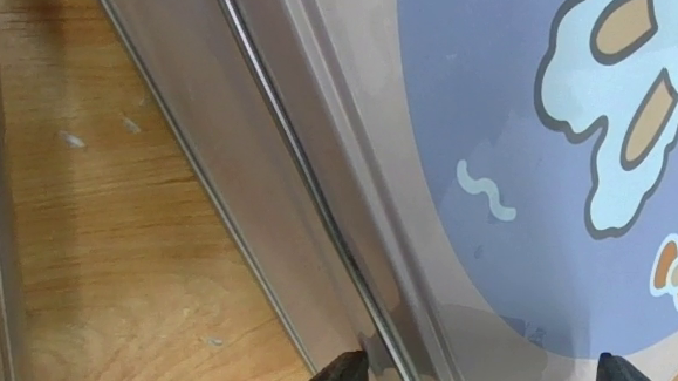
The real-world distance between the tin at (500,288) and the spot at (643,118) is approximately 4.5 cm.
In camera coordinates, the tin at (500,288) has a depth of 12.5 cm.
The estimated depth of the spot at (118,8) from the camera is 15.0 cm.
The real-world distance between the spot at (349,82) and the spot at (459,142) is approximately 2.1 cm.
Of the spot at (349,82) and the spot at (572,228), the one nearer the lens is the spot at (349,82).
The front-to-back separation from the spot at (362,102) back to the spot at (643,118) is 3.3 cm.
The real-world distance between the spot at (362,102) and the spot at (74,126) is approximately 7.1 cm.
